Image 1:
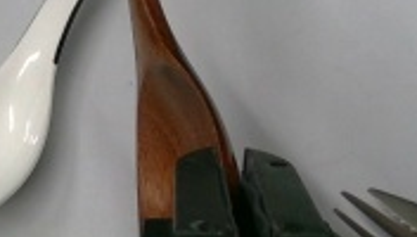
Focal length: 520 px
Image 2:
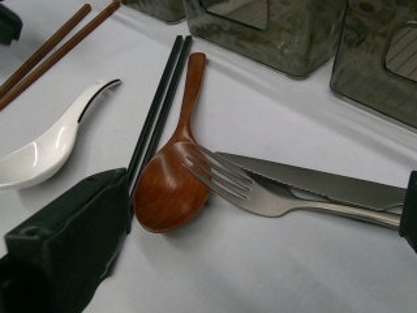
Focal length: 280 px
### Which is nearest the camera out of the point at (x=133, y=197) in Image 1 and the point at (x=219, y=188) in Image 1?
point at (x=219, y=188) in Image 1

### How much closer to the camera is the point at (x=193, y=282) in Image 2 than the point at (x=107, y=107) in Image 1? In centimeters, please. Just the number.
4.0

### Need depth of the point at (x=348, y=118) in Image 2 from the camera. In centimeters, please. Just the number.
18.7

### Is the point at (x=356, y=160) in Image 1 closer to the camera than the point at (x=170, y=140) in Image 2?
Yes

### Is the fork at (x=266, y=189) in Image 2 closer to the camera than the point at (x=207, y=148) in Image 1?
No

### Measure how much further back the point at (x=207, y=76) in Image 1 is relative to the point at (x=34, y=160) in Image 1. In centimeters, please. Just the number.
2.4

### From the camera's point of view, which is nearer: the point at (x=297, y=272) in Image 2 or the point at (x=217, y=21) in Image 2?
point at (x=297, y=272) in Image 2

